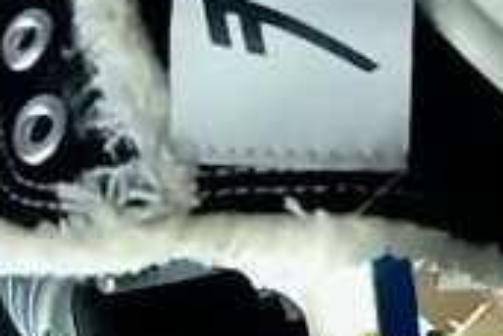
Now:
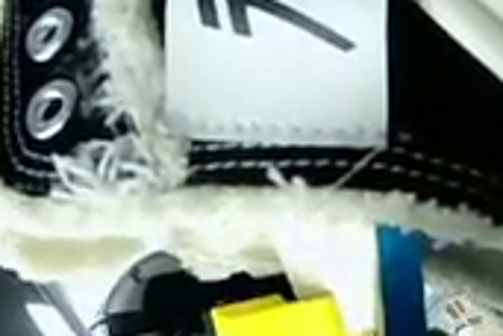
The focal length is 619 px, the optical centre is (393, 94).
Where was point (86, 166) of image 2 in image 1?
[93, 194]
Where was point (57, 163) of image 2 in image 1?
[58, 192]
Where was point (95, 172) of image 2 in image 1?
[103, 200]
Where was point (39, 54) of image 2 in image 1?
[18, 62]
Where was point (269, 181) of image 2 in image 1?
[285, 209]
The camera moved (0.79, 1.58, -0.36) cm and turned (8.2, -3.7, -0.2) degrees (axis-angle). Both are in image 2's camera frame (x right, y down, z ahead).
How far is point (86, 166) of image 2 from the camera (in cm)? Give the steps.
Match in image 1: (93, 194)
Lens distortion: too large to triangulate
Estimated depth ≈ 8.8 cm
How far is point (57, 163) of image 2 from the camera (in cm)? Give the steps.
Match in image 1: (58, 192)
Lens distortion: too large to triangulate
Estimated depth ≈ 9.0 cm
